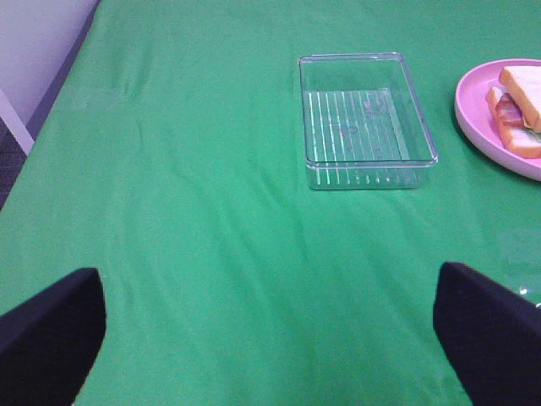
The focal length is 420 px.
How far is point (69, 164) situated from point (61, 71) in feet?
0.762

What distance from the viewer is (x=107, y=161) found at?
495mm

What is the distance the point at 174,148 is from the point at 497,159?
1.214 ft

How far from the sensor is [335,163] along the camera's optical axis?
17.12 inches

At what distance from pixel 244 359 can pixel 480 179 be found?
31.8 cm

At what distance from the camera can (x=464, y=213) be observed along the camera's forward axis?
436 millimetres

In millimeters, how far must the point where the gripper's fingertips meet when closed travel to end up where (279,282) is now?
276

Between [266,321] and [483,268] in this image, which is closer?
[266,321]

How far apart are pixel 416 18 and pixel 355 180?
37.6cm

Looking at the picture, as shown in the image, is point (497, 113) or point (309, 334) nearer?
point (309, 334)

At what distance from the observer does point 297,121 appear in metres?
0.533

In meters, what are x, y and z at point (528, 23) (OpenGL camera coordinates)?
(0.413, 0.256, -0.669)

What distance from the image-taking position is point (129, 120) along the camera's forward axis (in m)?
0.541

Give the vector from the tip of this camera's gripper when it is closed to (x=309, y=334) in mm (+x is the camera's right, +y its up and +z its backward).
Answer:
(35, -97, -238)

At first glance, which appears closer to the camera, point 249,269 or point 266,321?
point 266,321

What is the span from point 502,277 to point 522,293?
20 millimetres

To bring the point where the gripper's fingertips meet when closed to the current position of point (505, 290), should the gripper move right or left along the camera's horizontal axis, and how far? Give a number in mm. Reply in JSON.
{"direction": "right", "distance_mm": 55}

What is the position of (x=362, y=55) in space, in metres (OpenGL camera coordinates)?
(0.121, 0.168, -0.545)

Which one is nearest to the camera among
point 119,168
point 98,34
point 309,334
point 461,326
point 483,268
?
point 461,326

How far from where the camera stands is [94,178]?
478mm

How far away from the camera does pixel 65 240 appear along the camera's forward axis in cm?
42.5

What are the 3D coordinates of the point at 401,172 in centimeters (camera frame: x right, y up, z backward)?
(14.3, 1.3, -45.4)

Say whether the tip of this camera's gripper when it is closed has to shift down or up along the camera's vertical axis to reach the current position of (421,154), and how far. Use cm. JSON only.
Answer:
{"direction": "up", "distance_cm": 6.4}

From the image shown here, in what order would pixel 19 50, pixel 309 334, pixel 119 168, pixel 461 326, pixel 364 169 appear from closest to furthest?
pixel 461 326
pixel 309 334
pixel 364 169
pixel 119 168
pixel 19 50

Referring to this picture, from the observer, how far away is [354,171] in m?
0.456

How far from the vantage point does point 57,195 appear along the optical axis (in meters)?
0.463

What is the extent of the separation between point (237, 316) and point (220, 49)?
42.5 cm
